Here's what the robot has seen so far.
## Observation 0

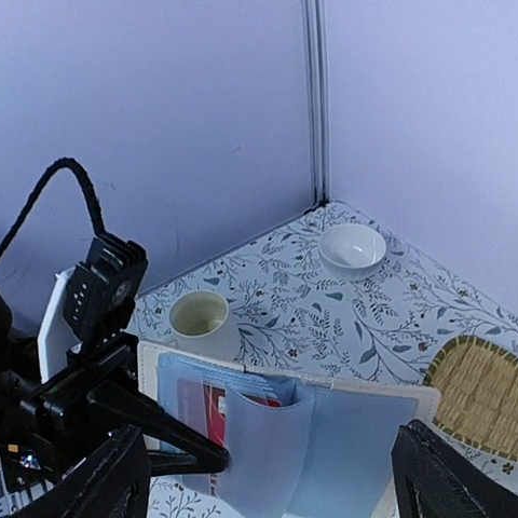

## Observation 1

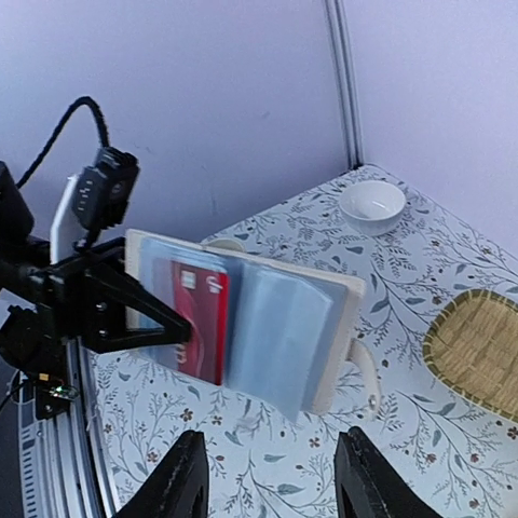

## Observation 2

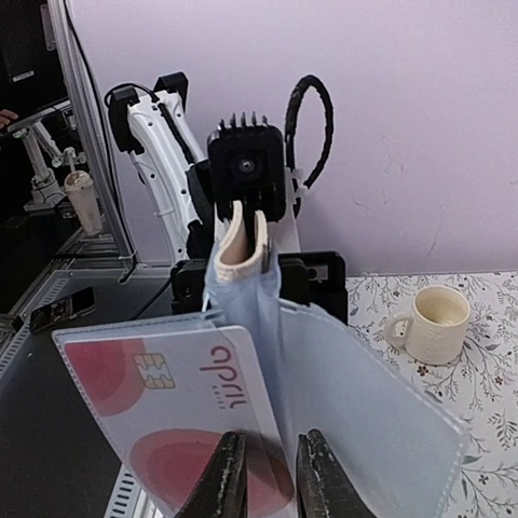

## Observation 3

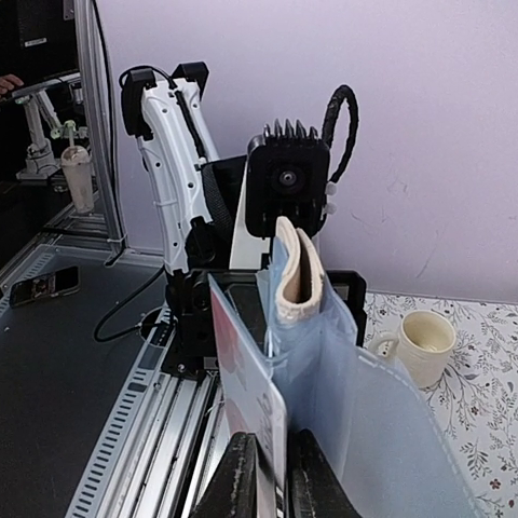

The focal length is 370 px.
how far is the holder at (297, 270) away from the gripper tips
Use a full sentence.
From the end effector fingertips to the holder at (297, 270) it is 50 millimetres.
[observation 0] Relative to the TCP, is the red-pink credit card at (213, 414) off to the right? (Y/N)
N
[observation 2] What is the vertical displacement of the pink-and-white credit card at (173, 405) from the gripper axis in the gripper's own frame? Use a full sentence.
The gripper's vertical error to the pink-and-white credit card at (173, 405), expressed in its own frame, is 13 millimetres up.
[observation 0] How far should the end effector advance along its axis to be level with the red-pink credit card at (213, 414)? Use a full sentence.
Moving straight along its axis, the tool tip reaches the level of the red-pink credit card at (213, 414) after 60 millimetres.
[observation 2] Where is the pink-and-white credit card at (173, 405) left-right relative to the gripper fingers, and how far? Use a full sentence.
Taken left-right from the claw, the pink-and-white credit card at (173, 405) is located 26 millimetres to the left.
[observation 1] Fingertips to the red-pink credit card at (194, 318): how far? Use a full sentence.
Measured from the fingertips, the red-pink credit card at (194, 318) is 146 millimetres away.
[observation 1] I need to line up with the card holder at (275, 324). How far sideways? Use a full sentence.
The arm's lateral step to align the jaws with the card holder at (275, 324) is 5 millimetres to the right.
